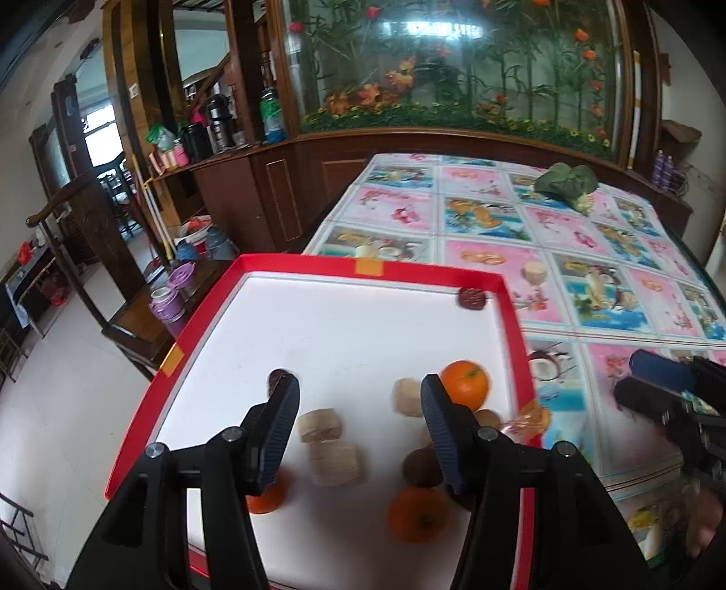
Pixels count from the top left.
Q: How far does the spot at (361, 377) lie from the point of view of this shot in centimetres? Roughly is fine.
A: 19
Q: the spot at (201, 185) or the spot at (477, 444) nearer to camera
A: spot at (477, 444)
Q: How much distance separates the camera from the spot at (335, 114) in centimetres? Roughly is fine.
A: 115
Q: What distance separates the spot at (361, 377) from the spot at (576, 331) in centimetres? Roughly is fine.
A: 21
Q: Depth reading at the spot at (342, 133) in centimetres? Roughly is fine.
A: 115
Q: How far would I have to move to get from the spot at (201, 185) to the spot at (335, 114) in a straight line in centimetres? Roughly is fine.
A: 85
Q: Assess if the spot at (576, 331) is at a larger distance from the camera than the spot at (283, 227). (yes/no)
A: No
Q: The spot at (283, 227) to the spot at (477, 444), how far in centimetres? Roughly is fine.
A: 159
